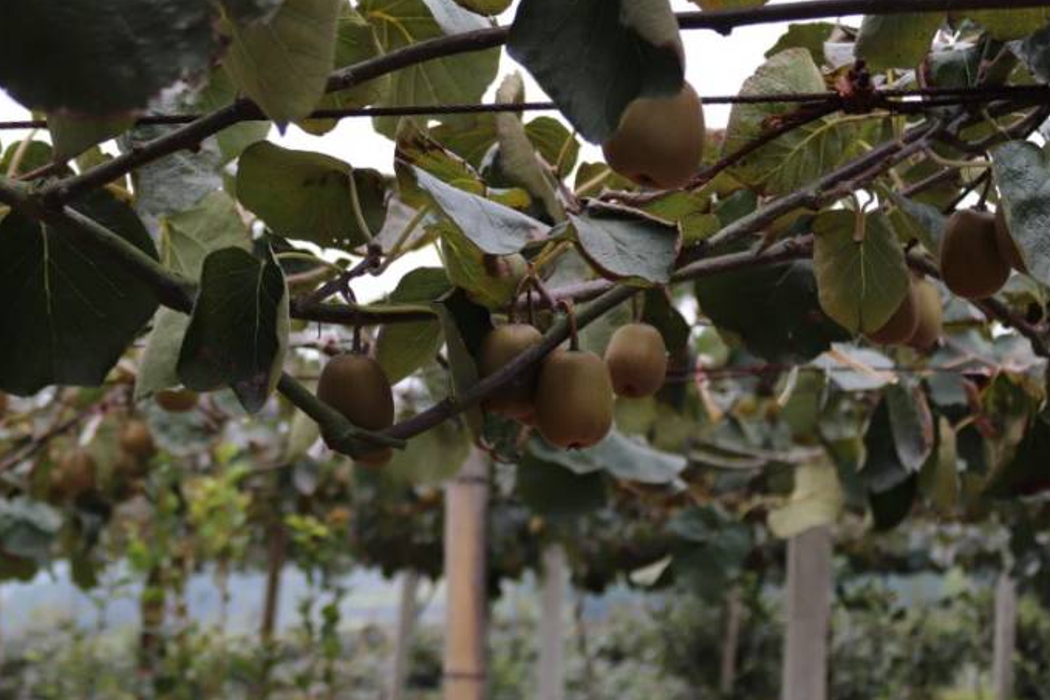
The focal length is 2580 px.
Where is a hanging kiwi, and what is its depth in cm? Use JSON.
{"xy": [361, 396], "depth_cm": 158.8}
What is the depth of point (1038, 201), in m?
1.48
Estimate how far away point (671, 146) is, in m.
1.29
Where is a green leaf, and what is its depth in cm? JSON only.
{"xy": [302, 13], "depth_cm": 115.5}
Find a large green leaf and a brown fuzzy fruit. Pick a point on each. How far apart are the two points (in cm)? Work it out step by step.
Large green leaf: pixel (59, 300), depth: about 152.6 cm
Brown fuzzy fruit: pixel (659, 139), depth: about 128.6 cm
Offset across the image: about 32.6 cm
Depth offset = 152.6 - 128.6 = 24.0 cm
Distance = sqrt(offset across the image^2 + depth offset^2) = sqrt(32.6^2 + 24.0^2) = 40.5 cm
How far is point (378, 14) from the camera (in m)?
1.52
